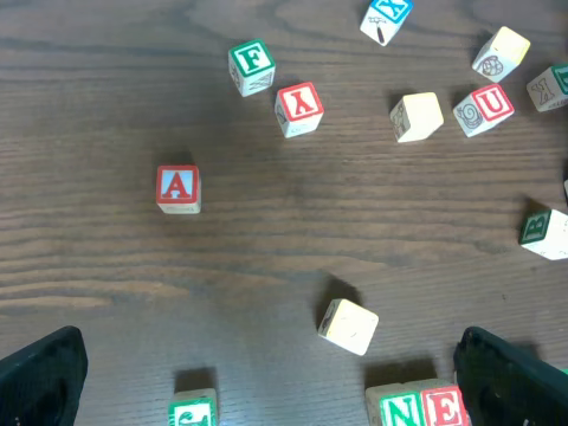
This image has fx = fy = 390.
If the block near [503, 52] is the target, is a leftward correction in the camera view the wrong move?
Options: yes | no
Answer: yes
Suppose the picture is mirrored left-to-right. Is the pale cube near [415, 116] then to the right or left of the block near [503, 52]?
Options: right | left
Answer: right
If you cut the picture in two and binned the half with the pale cube near [415, 116], which half, left or right, did you bin?
Options: right | left
Answer: right
